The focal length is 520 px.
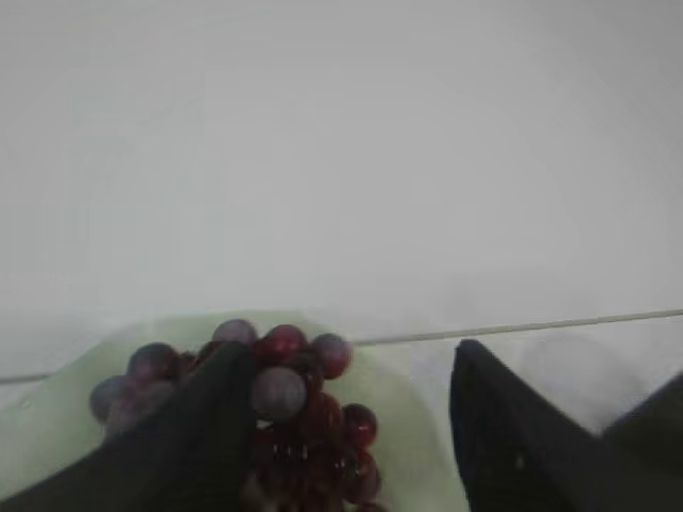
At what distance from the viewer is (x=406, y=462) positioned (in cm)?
25.5

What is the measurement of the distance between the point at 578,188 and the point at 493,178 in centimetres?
7.3

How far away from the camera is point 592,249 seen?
39.4cm

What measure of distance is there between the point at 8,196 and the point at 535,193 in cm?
38.4

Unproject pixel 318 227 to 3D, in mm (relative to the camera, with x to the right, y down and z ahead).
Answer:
(-16, -7, 368)

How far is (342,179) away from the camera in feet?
1.325

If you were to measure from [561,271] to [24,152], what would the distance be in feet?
1.281

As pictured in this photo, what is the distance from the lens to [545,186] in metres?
0.435

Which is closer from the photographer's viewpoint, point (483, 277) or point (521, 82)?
point (483, 277)

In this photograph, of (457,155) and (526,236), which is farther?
(457,155)

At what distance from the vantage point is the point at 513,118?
19.34 inches

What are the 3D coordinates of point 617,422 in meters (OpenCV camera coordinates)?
(0.156, 0.105, 0.300)

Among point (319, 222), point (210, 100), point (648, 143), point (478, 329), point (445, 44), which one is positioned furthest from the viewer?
point (445, 44)

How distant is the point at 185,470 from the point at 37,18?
0.536 m

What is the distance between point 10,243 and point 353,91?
0.300m

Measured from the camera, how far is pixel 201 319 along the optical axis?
30.7 cm

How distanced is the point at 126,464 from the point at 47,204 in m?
0.325

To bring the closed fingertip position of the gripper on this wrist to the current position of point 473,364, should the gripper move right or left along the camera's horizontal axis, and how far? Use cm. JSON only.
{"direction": "right", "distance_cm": 2.4}

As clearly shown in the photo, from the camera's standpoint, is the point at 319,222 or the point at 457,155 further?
the point at 457,155

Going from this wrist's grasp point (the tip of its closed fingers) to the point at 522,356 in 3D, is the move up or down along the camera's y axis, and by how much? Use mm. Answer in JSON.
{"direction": "down", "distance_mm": 41}

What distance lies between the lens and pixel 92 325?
0.969ft

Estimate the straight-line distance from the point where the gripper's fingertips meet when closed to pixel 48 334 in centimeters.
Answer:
23.5

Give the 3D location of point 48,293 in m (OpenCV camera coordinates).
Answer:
(-0.169, 0.032, 0.305)

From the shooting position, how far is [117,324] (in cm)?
29.8

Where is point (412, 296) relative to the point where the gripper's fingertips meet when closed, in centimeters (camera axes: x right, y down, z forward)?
(4.4, 0.6, 22.0)

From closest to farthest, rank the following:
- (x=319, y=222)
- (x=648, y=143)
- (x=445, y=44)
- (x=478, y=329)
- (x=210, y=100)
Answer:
(x=478, y=329)
(x=319, y=222)
(x=210, y=100)
(x=648, y=143)
(x=445, y=44)

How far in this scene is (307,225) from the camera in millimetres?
368
